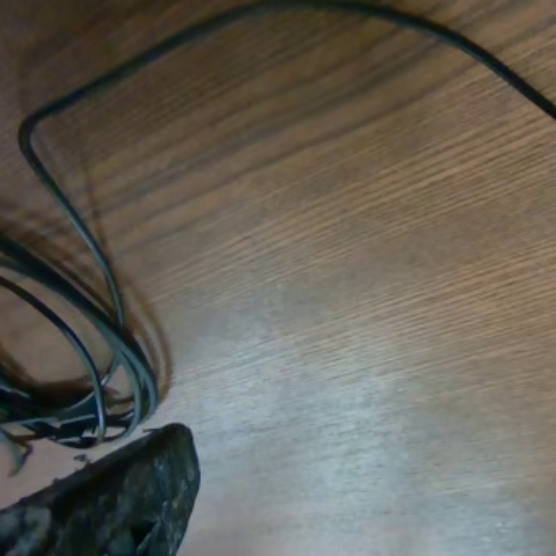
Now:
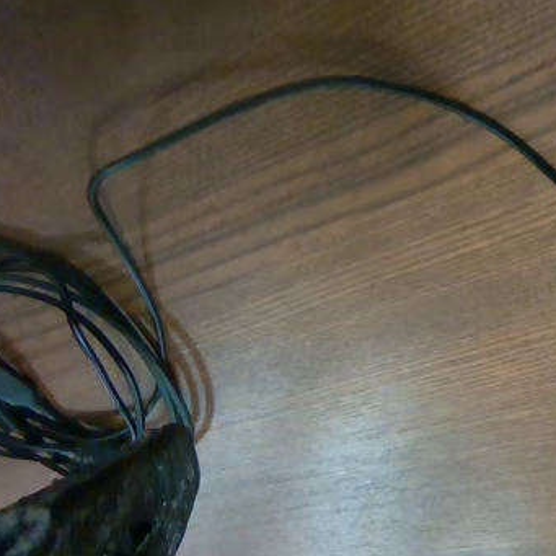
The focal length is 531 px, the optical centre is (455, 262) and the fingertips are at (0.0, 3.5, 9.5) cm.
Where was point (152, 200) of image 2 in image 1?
[96, 139]
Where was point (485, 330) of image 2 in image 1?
[463, 263]
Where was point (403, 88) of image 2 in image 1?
[348, 5]
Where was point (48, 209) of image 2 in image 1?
out of view
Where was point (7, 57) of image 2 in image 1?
out of view
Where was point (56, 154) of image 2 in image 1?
out of view
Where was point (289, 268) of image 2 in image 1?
[253, 205]
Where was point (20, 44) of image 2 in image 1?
out of view
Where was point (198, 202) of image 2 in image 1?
[148, 138]
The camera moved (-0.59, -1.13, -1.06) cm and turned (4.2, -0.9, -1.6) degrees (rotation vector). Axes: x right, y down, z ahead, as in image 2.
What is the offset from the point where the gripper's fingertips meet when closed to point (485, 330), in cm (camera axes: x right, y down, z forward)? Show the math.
In image 1: (463, 263)
Lens distortion: small
With the camera's turn undone = (463, 263) rotated by (-4.2, 0.9, 1.6) degrees = (471, 302)
Disparity in y = 302 − 330 = -28 px
Pixels from centre = 302 − 262 = 40 px
Depth = (focal length × move down − pixels from centre × move ahead) / disparity = (531 × (-1.13) − 40 × (-1.06)) / (-28) = (-600.03 − (-42.4)) / (-28) = -557.63 / (-28) = 19.9 cm
Right of the camera = (x − centre x) × depth / focal length = (485 − 455) × 19.9 / 531 = 1.1 cm
Down from the camera = (y − centre y) × depth / focal length = (330 − 262) × 19.9 / 531 = 2.5 cm
From the fingertips = (right, down, depth) − fingertips = (1.1, 2.5, 19.9) − (0.0, 3.5, 9.5) = (1.1, -1.0, 10.4) cm
Between the fingers? no
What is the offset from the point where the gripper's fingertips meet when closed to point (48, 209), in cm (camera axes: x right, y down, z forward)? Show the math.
In image 1: out of view, so can't triangulate
Estimated depth ≈ 23.2 cm
Right of the camera ≈ -18.0 cm
Down from the camera ≈ -2.3 cm
From the fingertips = (right, down, depth) − fingertips = (-18.0, -2.3, 23.2) − (0.0, 3.5, 9.5) = (-18.0, -5.8, 13.7) cm
Between the fingers? no
